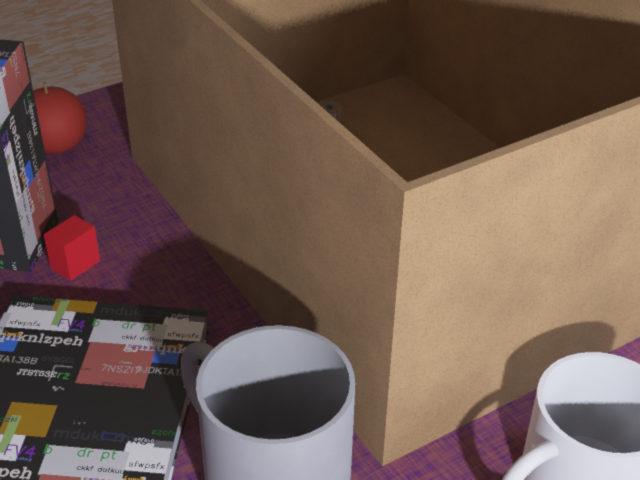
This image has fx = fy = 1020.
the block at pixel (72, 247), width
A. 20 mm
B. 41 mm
B. 41 mm
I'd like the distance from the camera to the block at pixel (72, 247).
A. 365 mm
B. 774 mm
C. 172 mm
B. 774 mm
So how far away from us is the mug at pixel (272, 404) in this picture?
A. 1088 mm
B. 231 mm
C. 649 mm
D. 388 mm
C. 649 mm
